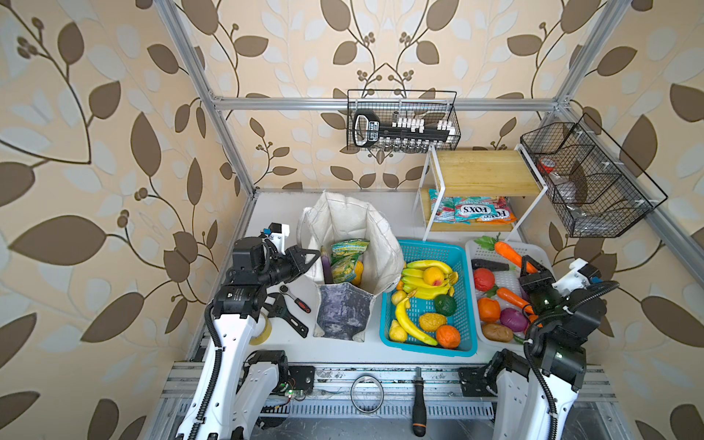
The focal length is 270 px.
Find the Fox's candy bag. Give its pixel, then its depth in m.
(470, 210), 0.882 m
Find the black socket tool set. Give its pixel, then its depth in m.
(406, 134), 0.843 m
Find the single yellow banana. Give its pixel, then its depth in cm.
(400, 311), 80.5 cm
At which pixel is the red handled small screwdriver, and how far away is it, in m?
(297, 301), 0.893 m
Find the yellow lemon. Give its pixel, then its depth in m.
(399, 295), 0.860 m
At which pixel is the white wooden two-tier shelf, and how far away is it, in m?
(461, 191), 0.762 m
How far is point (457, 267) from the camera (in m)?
0.911
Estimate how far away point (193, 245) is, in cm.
88.3
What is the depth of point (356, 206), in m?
0.820
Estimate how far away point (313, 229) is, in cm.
79.6
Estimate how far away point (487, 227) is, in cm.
90.3
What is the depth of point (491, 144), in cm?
107.8
